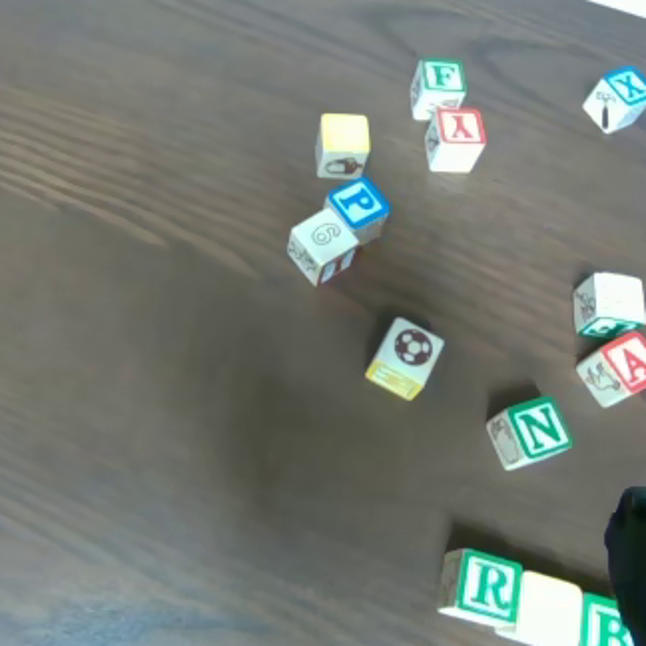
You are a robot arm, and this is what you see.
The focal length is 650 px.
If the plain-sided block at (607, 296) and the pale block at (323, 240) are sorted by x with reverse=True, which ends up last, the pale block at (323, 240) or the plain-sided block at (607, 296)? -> The pale block
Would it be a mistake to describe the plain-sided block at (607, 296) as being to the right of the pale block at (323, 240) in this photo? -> No
